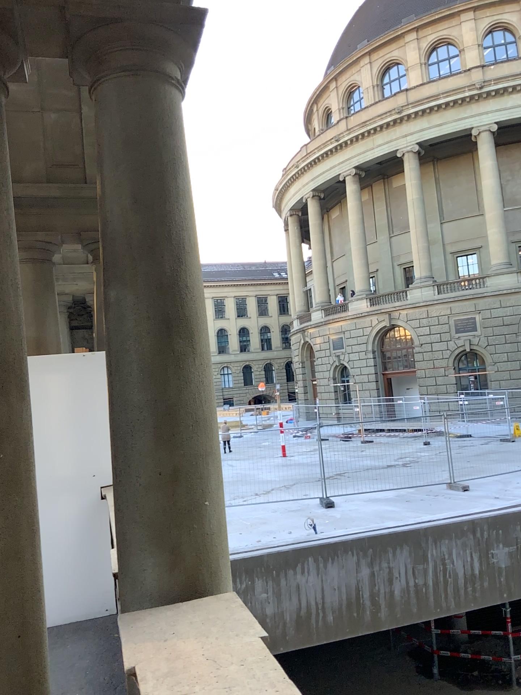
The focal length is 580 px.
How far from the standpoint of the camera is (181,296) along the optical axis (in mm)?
2146

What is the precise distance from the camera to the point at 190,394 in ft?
6.86

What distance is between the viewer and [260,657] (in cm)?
149

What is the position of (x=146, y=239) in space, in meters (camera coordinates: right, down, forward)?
(-0.41, -0.37, 2.09)

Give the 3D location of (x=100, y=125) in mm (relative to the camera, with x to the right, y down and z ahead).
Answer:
(-614, -830, 2225)

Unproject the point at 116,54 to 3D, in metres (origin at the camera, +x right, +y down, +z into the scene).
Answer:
(-0.53, -1.07, 2.16)

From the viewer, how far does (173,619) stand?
1.76 m

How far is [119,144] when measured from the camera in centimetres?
215

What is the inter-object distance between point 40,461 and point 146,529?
2.95m

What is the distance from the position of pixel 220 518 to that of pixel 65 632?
289 cm

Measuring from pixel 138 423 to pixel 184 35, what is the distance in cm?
150

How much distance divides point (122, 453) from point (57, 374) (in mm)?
2994

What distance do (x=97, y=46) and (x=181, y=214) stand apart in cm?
69

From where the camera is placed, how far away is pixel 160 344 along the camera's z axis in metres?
2.07

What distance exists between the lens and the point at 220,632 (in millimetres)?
1613

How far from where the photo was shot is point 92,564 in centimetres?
461

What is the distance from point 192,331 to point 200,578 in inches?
34.5

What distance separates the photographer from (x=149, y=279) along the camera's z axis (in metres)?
2.08
